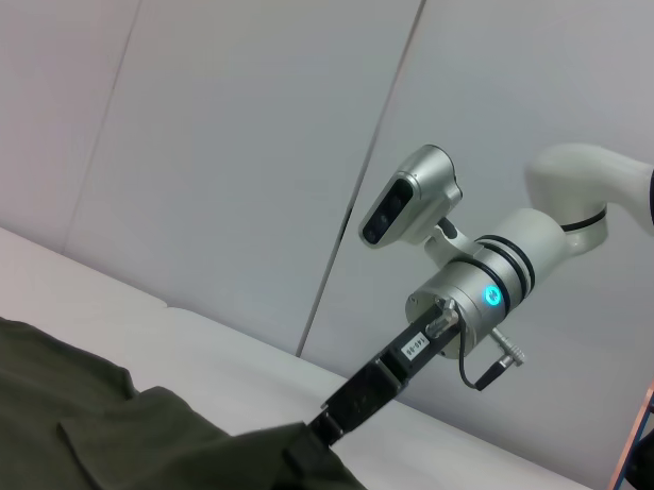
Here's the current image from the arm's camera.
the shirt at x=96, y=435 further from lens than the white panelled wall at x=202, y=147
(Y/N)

N.

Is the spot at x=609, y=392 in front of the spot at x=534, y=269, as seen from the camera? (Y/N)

N.

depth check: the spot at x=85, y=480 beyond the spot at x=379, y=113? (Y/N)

N.

